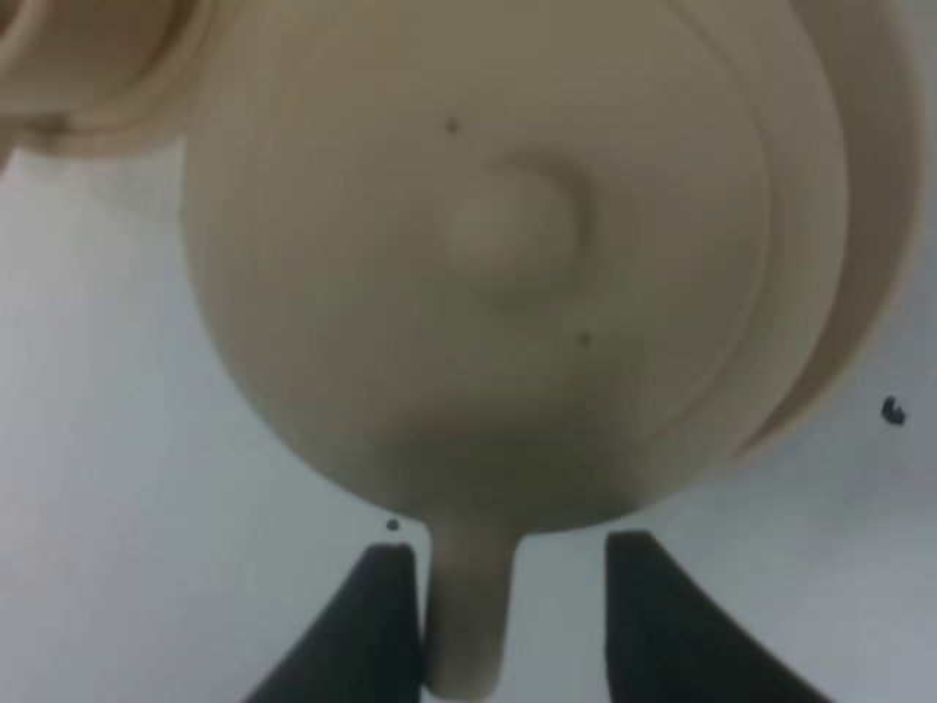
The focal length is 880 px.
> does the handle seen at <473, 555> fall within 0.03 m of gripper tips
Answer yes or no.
yes
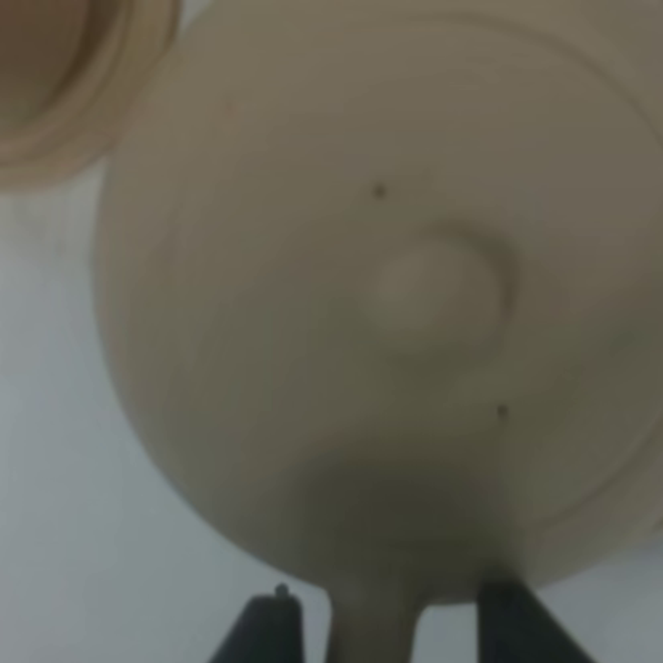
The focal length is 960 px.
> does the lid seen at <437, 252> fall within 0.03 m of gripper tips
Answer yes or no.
no
